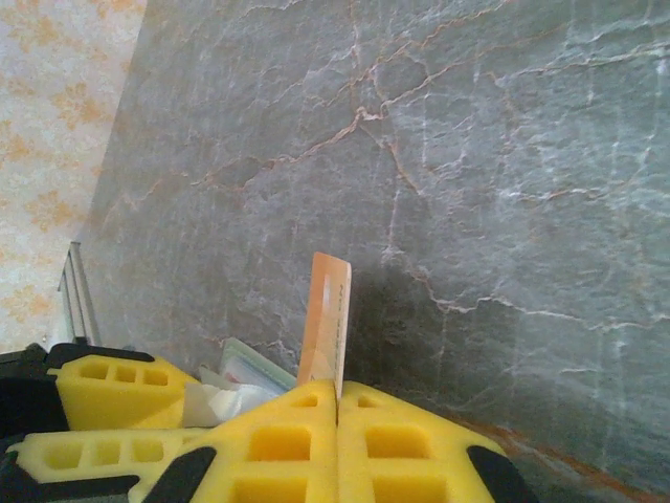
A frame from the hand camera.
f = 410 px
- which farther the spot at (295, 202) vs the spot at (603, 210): the spot at (295, 202)
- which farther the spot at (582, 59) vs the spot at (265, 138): the spot at (265, 138)
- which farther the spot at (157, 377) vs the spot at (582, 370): the spot at (157, 377)
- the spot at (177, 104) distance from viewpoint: 311 millimetres
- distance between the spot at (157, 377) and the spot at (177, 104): 220 millimetres
